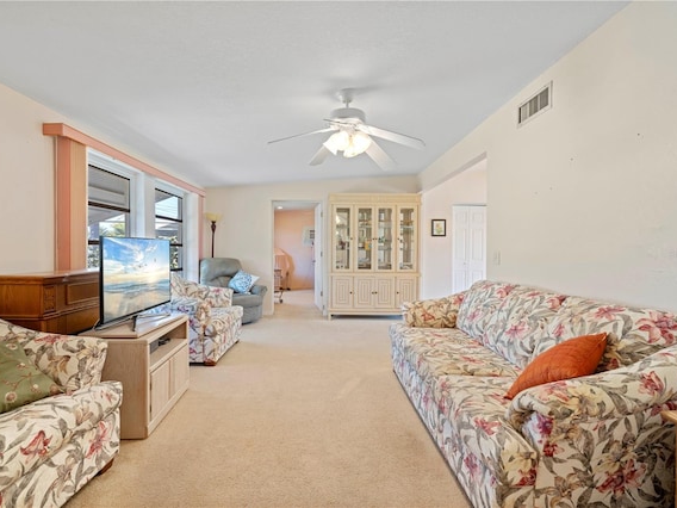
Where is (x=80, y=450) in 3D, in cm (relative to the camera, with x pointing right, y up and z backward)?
(-117, -89, -165)

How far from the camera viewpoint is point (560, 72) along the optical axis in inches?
93.6

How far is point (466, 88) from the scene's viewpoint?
274 centimetres

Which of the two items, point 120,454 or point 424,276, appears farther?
point 424,276

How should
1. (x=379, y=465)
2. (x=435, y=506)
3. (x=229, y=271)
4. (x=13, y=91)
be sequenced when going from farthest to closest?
1. (x=229, y=271)
2. (x=13, y=91)
3. (x=379, y=465)
4. (x=435, y=506)

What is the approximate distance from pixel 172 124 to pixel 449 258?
4710mm

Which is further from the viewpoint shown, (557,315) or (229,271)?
(229,271)

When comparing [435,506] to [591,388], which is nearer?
[591,388]

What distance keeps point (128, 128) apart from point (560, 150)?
3.37 m

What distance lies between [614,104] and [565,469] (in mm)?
1784

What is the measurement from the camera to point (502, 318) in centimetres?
252

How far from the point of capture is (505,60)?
2.33 meters

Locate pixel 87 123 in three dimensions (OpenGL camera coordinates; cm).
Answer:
(-206, 107, -298)

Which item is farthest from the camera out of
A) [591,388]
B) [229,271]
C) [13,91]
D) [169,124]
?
[229,271]

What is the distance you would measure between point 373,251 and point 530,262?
3275 millimetres

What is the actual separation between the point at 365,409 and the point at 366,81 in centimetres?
228

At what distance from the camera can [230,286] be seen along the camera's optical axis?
555 cm

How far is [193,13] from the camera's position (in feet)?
5.63

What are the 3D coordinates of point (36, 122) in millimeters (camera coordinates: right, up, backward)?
(-2155, 939, -2584)

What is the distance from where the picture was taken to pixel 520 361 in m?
2.19

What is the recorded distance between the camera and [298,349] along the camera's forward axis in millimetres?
4143

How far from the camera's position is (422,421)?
7.99 ft

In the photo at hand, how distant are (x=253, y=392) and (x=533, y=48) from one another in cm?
303
